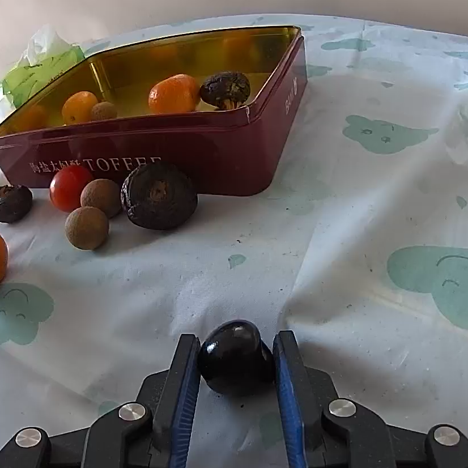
Prompt: If a printer prints this photo starting from its bottom edge, which of the dark round fruit @ <235, 362> or the dark wrinkled fruit @ <157, 194> gets printed first?
Response: the dark round fruit

Prompt: At a constant speed, which of the dark round fruit @ <235, 362> or the dark wrinkled fruit @ <157, 194> would the camera reach sooner if heading straight for it?
Response: the dark round fruit

Prompt: Should someone behind the camera, looking the same way, grab the dark wrinkled fruit @ <157, 194> with their right or left hand to avoid reaching across their body?
Response: left

Prompt: Which direction should the dark wrinkled fruit @ <157, 194> be pushed, toward the camera or away from the camera, so it ends up the same distance from the lens as the dark round fruit @ <235, 362>?
Response: toward the camera

